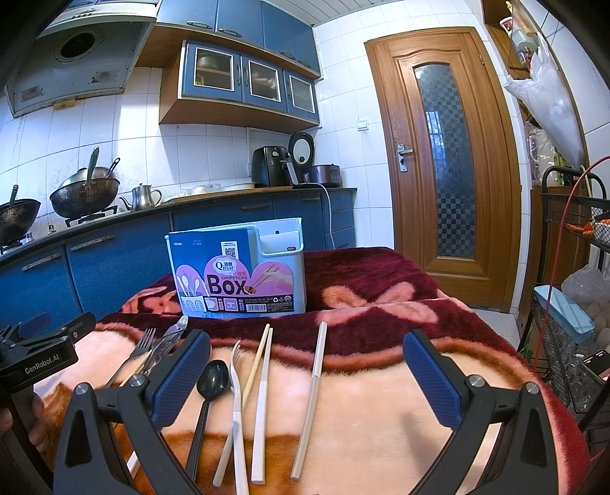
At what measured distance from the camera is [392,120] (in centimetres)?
122.0

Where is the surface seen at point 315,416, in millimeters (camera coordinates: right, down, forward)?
(7, 102, 133)

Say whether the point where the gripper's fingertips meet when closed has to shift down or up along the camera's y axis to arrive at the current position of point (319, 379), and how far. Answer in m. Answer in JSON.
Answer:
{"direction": "down", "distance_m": 0.055}

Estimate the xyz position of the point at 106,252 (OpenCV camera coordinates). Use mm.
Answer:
(-583, -34, 500)

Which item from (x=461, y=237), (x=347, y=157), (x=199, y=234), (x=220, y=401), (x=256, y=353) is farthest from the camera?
(x=347, y=157)

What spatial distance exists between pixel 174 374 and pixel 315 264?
429 millimetres

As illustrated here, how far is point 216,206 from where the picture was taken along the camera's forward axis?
2.612 ft

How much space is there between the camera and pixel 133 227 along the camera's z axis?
56.4 cm

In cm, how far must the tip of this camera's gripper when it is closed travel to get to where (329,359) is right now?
8.2

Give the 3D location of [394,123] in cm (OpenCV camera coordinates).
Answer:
(56.7, -89.7, 122.1)

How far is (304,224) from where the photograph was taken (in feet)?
3.925

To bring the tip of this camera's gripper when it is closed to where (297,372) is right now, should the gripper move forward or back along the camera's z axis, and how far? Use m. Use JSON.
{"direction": "forward", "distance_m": 0.052}

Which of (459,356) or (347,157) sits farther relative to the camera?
(347,157)

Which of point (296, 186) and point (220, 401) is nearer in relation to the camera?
point (220, 401)

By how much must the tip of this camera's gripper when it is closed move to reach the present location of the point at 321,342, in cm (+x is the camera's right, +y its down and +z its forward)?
(1.4, 3.8, 8.3)

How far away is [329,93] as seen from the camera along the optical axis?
55.81 inches

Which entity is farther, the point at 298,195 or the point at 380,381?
the point at 298,195

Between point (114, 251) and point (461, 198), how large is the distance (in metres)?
1.653

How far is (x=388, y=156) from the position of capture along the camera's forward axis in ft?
4.346

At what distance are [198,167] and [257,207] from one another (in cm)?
59.1

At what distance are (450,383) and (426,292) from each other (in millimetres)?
285

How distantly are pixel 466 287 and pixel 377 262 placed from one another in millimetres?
1190

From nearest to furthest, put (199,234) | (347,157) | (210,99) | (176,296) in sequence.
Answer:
(199,234), (176,296), (210,99), (347,157)

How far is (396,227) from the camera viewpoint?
143.3 centimetres

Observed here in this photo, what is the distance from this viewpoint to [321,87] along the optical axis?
56.64 inches

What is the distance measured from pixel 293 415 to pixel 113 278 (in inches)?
27.09

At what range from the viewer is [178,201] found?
2.185 feet
